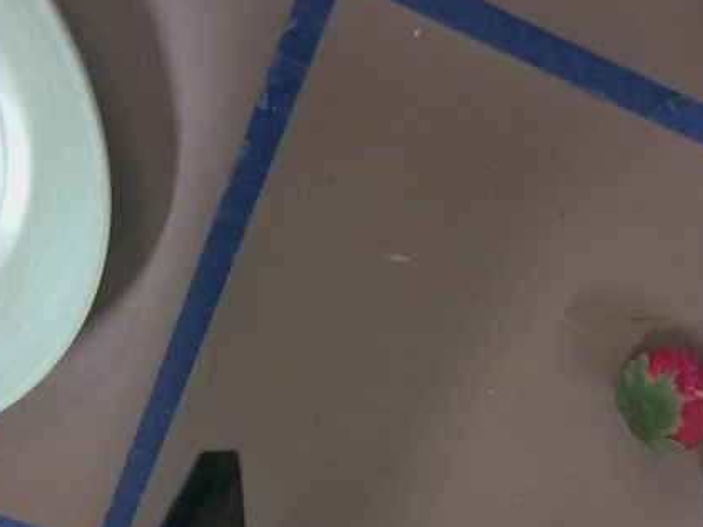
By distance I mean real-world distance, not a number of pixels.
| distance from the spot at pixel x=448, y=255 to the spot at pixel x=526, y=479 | 9.1 centimeters |
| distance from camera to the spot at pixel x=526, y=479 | 26.9 centimeters |
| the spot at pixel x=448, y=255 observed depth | 23.4 centimeters |
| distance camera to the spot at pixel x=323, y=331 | 25.0 centimeters |
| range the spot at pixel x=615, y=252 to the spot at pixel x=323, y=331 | 9.4 centimeters |
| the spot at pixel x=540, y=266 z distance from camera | 23.3 centimeters |
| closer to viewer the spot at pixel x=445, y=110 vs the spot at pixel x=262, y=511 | The spot at pixel x=445, y=110 |
